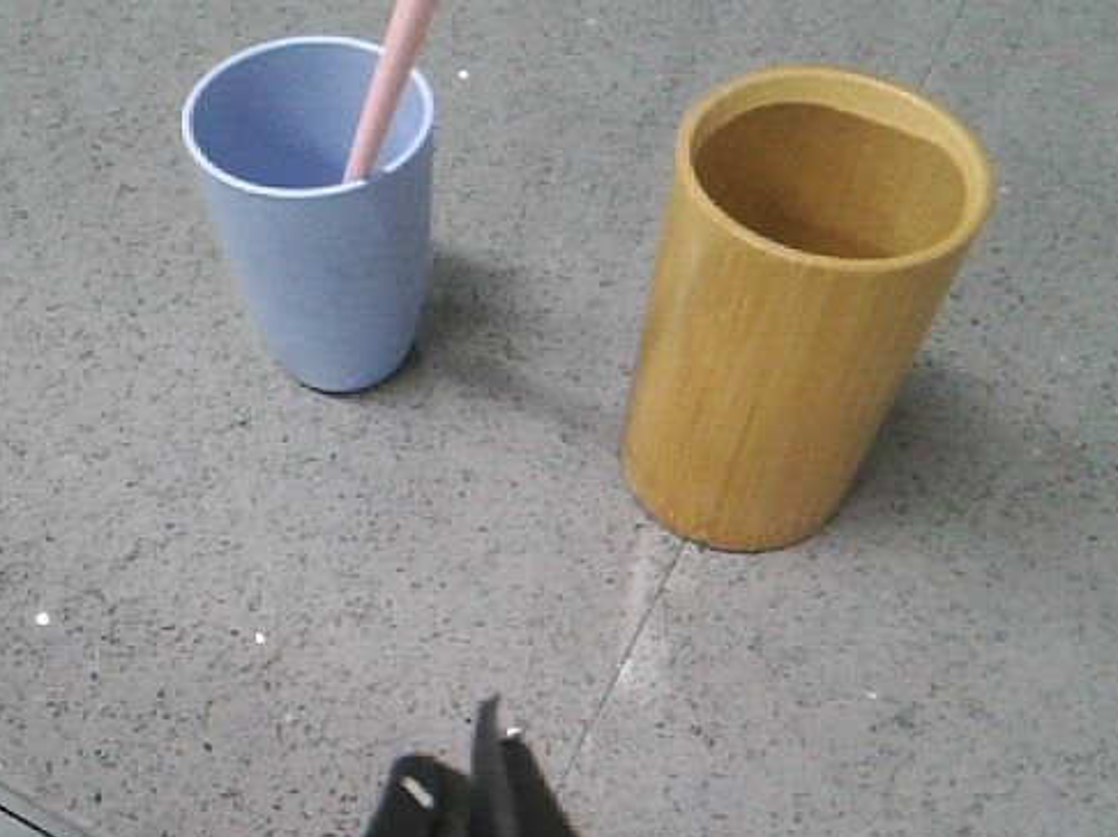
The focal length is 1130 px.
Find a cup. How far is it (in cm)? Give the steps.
Location: (326, 254)
Opposite edges: (210, 214), (429, 214)
Size in the image = 429 - 210 = 219 px
Physical size ~ 7.0 cm
Depth = focal length * physical size / size in the image = 1130 * 7.0 / 219 = 36.1 cm
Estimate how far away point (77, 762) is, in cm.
35.2
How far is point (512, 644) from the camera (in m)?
0.370
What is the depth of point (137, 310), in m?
0.457
